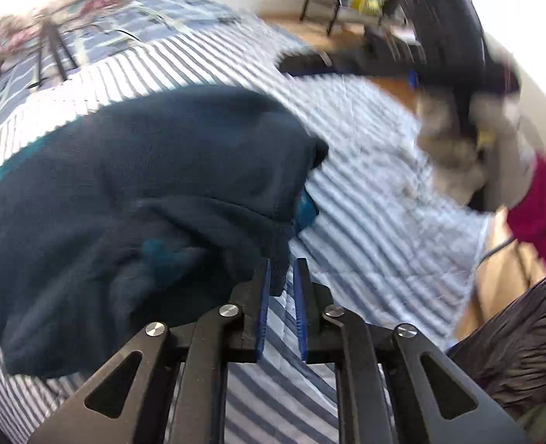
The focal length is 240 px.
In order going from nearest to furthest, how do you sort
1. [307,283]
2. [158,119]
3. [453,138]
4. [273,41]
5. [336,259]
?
1. [307,283]
2. [453,138]
3. [158,119]
4. [336,259]
5. [273,41]

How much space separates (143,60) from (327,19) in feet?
7.143

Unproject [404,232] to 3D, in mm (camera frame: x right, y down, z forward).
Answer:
(170, 16, 276)

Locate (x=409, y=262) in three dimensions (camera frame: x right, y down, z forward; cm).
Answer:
(16.7, 5.3, 25.8)

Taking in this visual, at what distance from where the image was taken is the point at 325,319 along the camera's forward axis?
0.239 feet

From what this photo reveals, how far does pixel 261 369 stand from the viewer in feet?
0.614

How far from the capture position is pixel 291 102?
346mm

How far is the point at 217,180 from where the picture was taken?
166 millimetres

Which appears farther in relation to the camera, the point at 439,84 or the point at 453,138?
the point at 453,138

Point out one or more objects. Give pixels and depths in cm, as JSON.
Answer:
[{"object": "dark navy fleece garment", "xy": [124, 191], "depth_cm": 15.0}, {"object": "blue-and-white striped bed cover", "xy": [375, 191], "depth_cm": 29.7}]

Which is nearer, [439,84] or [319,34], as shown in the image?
[439,84]

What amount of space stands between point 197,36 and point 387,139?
49.8 cm

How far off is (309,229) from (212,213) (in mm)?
130

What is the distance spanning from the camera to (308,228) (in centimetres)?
25.4

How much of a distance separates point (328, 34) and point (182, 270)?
6.660 feet

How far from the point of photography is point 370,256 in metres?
0.252

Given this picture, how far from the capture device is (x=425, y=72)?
0.095 m

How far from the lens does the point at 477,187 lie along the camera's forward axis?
13.9cm
